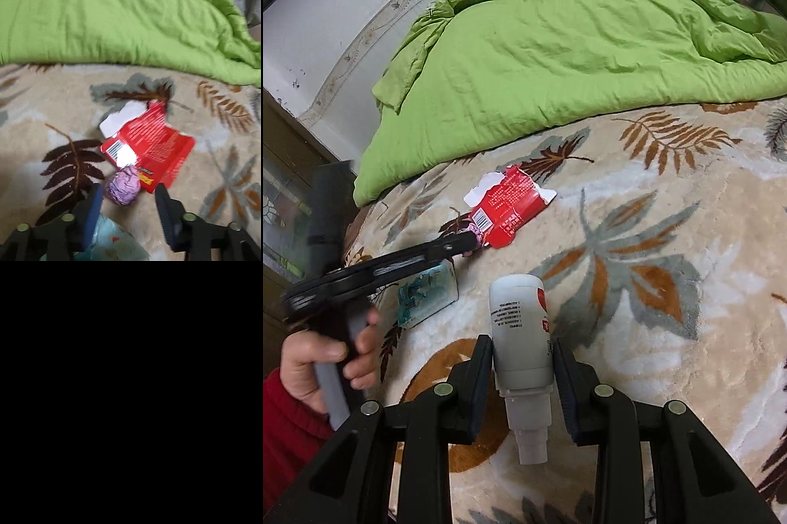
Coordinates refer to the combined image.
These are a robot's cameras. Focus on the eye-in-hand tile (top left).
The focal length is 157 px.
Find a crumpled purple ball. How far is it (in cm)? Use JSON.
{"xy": [123, 189], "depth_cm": 12.2}
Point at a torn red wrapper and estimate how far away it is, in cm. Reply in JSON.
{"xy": [153, 142], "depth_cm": 16.4}
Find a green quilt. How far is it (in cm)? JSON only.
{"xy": [104, 20], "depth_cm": 21.9}
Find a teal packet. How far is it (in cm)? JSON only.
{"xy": [109, 259], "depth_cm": 8.8}
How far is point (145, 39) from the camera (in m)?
0.26
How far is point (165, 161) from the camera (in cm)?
14.9
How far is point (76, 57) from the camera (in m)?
0.23
